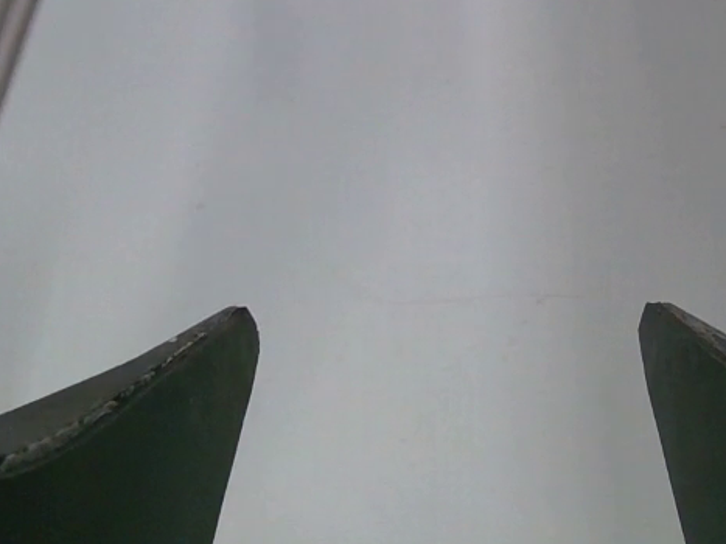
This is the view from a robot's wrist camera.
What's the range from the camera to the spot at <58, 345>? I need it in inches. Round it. The spot at <58, 345> sits about 17 inches away.
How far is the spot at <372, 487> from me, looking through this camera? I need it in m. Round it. Looks like 0.38 meters.
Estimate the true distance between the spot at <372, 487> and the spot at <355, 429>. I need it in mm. About 33 millimeters, straight-line.
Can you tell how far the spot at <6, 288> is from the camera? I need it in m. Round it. Around 0.43 meters.
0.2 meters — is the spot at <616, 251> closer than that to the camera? Nope
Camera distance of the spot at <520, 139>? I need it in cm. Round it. Roughly 47 centimeters.
